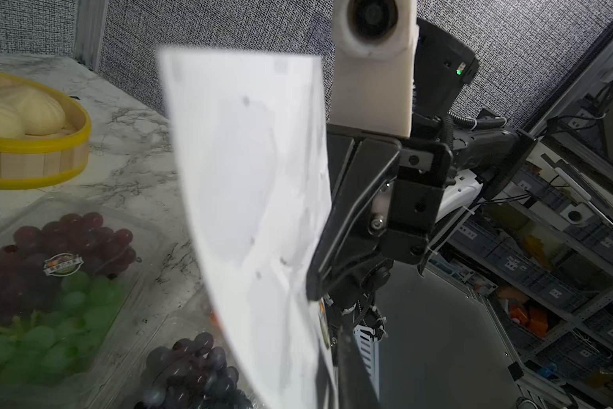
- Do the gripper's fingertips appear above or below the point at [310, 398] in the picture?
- In the picture, the gripper's fingertips are above the point at [310, 398].
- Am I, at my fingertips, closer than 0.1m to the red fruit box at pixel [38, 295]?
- Nope.
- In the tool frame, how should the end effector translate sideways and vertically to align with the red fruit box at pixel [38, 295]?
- Move the gripper 0.225m to the left and 0.077m down.
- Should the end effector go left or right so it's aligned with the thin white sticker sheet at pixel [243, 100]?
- Should be left.
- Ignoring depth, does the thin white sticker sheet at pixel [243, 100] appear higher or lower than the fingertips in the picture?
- In the picture, the thin white sticker sheet at pixel [243, 100] appears higher than the fingertips.
